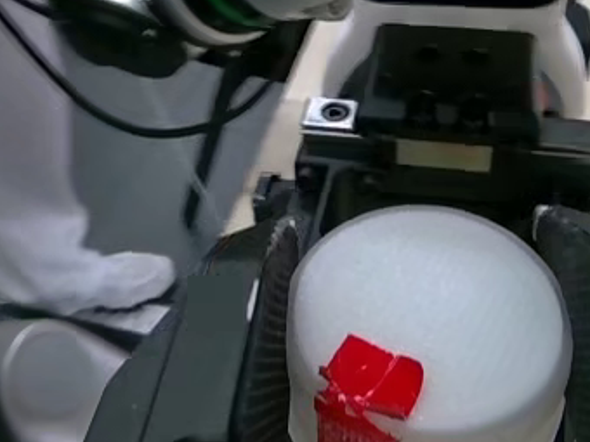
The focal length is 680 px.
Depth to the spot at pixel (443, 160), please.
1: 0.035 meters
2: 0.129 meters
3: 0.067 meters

2

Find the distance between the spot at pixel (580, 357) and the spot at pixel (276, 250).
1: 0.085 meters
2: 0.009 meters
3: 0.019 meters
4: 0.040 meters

4

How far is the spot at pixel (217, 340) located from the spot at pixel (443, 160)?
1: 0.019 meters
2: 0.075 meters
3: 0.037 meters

2

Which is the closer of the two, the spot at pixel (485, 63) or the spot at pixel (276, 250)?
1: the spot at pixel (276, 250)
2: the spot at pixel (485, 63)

1

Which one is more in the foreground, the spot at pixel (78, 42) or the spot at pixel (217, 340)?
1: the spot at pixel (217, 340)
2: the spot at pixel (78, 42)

1

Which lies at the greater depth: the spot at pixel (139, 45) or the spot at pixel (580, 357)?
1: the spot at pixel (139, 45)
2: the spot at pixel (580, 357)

1

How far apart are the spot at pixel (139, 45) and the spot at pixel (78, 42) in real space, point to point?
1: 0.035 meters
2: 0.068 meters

1

